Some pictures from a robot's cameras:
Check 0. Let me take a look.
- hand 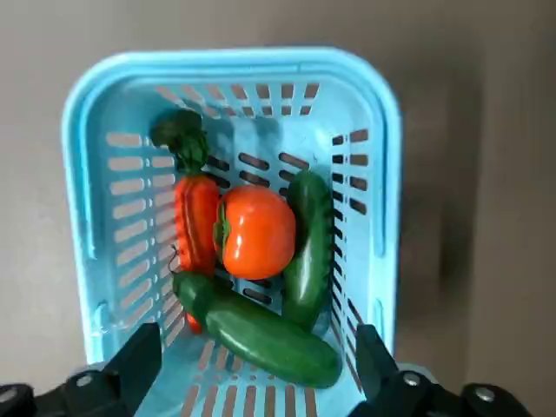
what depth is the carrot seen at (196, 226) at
Maybe 31.6 cm.
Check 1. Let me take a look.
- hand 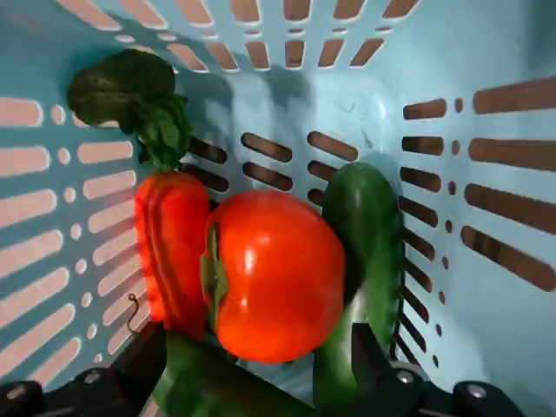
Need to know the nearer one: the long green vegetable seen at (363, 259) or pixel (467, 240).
pixel (467, 240)
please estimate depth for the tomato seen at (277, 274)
14.8 cm or so.
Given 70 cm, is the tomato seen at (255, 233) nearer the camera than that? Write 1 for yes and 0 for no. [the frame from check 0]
1
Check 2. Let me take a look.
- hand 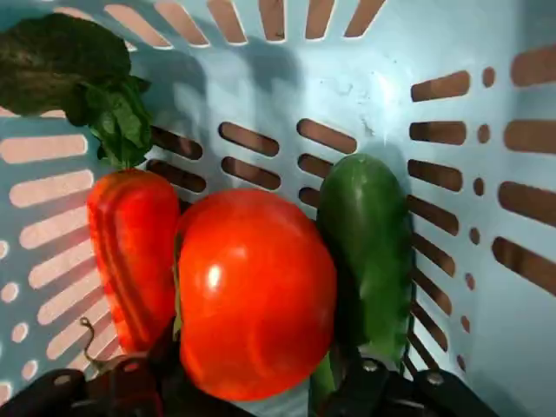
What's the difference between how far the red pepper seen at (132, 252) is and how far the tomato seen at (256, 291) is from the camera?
3.6 cm, approximately.
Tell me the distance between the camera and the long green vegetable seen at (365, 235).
Roughly 14.1 cm.
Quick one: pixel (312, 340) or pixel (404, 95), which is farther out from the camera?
Pixel (404, 95), by depth.
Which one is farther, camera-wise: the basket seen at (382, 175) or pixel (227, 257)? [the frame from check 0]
Pixel (227, 257) is deeper.
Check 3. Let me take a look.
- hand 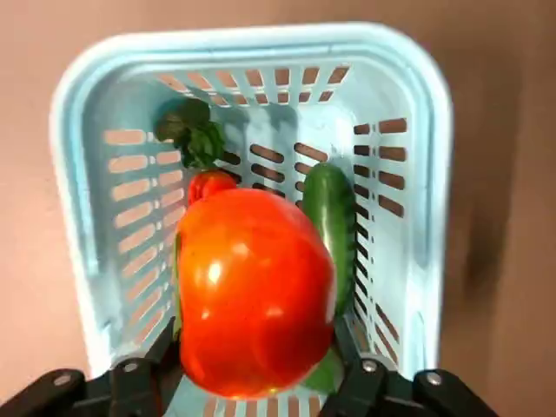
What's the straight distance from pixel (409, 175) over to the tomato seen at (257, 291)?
Around 11.5 cm.
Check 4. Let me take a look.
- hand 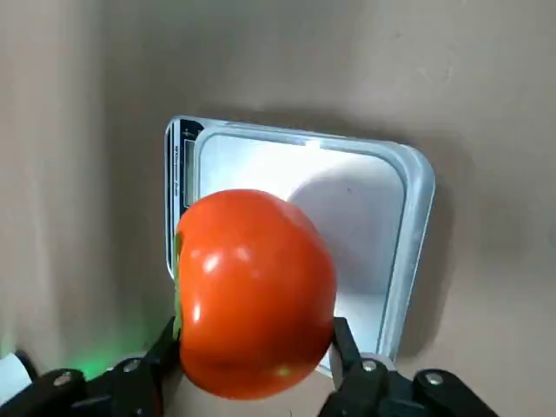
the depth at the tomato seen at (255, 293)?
Depth: 11.8 cm.
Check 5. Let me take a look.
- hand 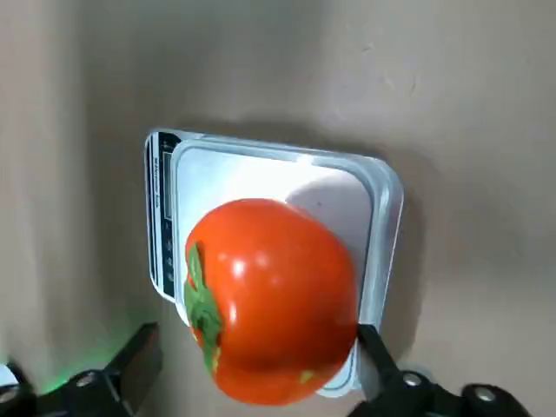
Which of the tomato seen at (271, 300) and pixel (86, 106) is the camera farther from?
Pixel (86, 106).
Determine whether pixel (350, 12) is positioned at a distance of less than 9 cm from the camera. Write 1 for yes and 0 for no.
0
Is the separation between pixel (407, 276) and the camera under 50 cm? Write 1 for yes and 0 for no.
1
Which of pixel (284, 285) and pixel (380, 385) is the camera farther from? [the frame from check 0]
The farther one is pixel (284, 285).
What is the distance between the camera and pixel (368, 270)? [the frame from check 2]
14.2 cm, roughly.
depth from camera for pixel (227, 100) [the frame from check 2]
Approximately 17.5 cm.
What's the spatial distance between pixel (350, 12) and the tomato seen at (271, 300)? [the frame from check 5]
Close to 15.6 cm.
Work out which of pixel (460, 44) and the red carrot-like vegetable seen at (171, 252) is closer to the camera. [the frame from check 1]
Pixel (460, 44), by the look of it.
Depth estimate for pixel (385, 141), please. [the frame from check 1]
The depth is 19.9 cm.
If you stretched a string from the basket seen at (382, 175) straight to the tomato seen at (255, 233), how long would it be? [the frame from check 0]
I'd say 11.7 cm.
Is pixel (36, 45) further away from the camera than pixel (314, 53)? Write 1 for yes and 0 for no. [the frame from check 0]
1
